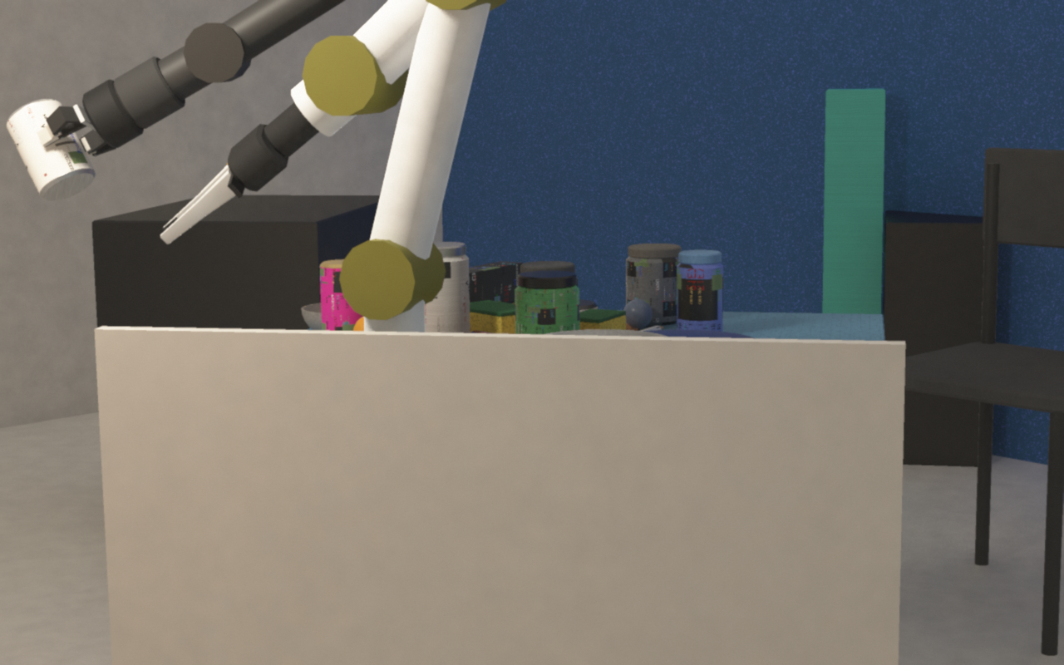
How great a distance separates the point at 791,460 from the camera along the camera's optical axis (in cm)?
178.2

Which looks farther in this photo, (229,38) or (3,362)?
(3,362)

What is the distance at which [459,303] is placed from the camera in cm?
239.4

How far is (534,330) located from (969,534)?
190.9 cm

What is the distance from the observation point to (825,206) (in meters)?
4.50

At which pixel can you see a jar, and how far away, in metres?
[654,279], 2.560 metres

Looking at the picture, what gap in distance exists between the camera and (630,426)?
180.8cm

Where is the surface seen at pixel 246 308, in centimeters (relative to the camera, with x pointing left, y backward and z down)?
(60.2, -367.2, -5.0)

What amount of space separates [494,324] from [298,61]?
3283 millimetres

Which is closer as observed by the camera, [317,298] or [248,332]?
[248,332]

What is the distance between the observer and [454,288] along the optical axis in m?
2.39

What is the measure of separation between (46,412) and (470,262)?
156.3cm

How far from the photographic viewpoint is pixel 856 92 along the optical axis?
14.554ft

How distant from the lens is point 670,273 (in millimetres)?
2564

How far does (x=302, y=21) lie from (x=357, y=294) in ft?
1.32

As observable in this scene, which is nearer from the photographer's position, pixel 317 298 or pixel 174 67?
pixel 174 67

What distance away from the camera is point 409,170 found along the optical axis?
6.349 feet

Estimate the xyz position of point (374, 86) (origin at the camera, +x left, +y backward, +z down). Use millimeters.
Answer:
(177, -1952, -276)
